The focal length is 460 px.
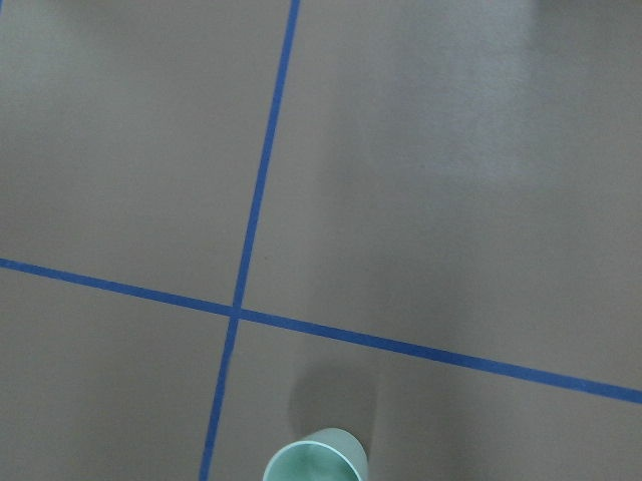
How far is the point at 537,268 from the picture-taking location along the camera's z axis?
0.40 m

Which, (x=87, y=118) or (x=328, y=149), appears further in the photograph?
(x=87, y=118)

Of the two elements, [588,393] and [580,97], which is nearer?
[588,393]

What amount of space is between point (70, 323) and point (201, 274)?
0.16 m

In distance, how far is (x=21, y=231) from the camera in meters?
0.53

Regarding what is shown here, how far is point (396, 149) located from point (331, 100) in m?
0.09

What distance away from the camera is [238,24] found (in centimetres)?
50.3

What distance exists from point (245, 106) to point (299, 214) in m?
0.13

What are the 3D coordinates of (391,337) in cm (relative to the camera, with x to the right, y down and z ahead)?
(6.4, 8.9, 42.0)

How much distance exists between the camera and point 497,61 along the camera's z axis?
0.43 metres

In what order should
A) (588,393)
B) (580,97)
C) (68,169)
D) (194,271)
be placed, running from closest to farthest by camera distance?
1. (588,393)
2. (580,97)
3. (194,271)
4. (68,169)

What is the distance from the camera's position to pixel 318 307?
1.441ft

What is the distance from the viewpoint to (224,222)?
18.64 inches

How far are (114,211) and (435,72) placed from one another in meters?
0.36

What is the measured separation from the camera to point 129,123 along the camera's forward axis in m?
0.52

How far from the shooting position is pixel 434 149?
436 mm

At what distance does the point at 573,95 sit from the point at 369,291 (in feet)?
0.83

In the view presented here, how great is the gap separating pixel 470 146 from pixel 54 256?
45.5 cm

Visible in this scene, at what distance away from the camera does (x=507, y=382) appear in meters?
0.39

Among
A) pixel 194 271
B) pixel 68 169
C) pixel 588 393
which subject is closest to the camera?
pixel 588 393

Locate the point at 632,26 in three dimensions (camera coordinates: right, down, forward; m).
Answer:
(0.278, -0.190, 0.411)

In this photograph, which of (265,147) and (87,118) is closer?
(265,147)

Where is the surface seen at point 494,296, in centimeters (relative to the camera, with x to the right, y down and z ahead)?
(15.1, 5.0, 40.6)
